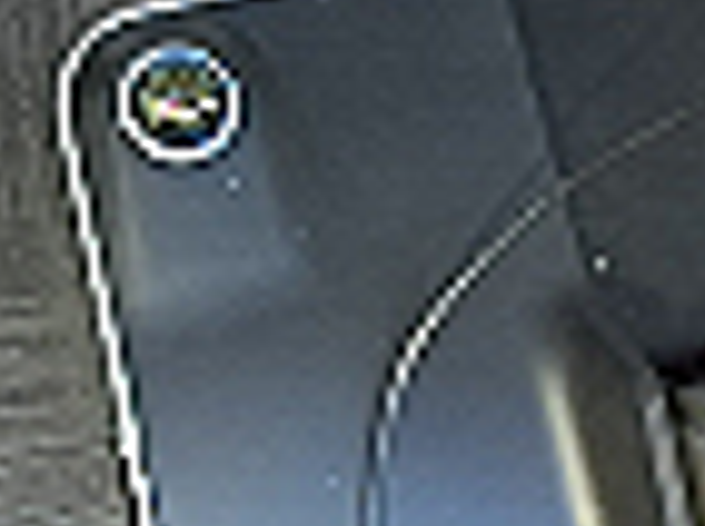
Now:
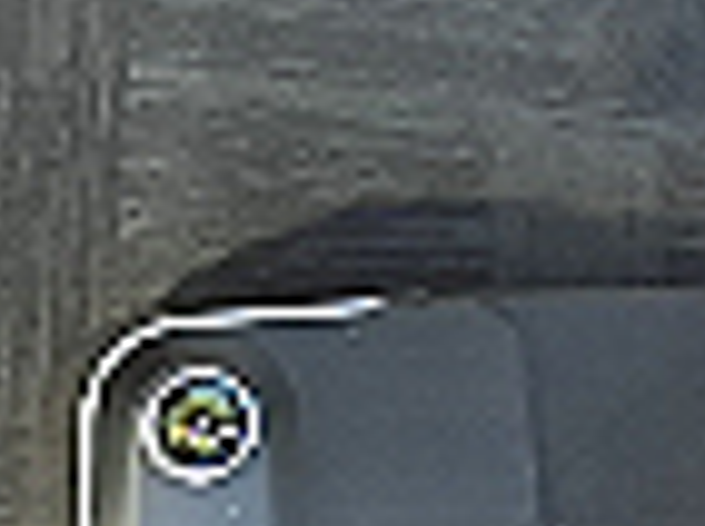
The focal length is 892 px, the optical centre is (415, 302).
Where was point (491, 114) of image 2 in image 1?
out of view
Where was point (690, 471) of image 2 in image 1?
[704, 101]
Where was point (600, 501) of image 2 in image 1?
[614, 142]
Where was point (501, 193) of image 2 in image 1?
out of view
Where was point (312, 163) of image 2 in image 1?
out of view
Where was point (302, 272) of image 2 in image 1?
hidden
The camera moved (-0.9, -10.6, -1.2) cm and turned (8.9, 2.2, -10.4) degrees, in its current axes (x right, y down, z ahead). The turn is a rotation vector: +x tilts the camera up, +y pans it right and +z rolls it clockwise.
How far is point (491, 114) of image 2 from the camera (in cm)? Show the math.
In image 1: out of view, so can't triangulate
Estimated depth ≈ 79.8 cm
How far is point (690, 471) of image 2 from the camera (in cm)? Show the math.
In image 1: (704, 101)
Lens distortion: small
With the camera's turn undone = (704, 101) rotated by (-8.9, -2.2, 10.4) degrees = (680, 294)
Parallax in y = 294 - 471 = -177 px
Pixels from centre = 294 - 302 = -8 px
Depth = (focal length * move down - pixels from centre * move ahead) / parallax = (892 * (-10.6) - (-8) * (-1.2)) / (-177) = (-9455.2 - 9.6) / (-177) = -9464.8 / (-177) = 53.5 cm
